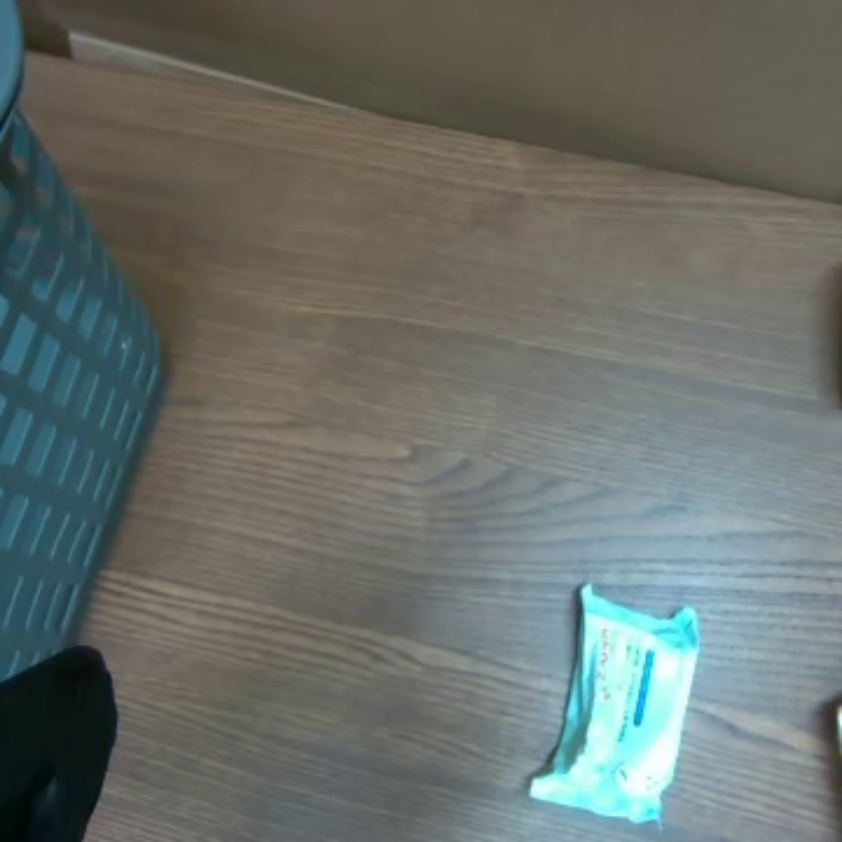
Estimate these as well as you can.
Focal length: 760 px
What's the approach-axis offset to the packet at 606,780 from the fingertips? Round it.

23 cm

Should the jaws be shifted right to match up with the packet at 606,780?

Yes

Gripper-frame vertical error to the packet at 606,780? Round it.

30 cm down

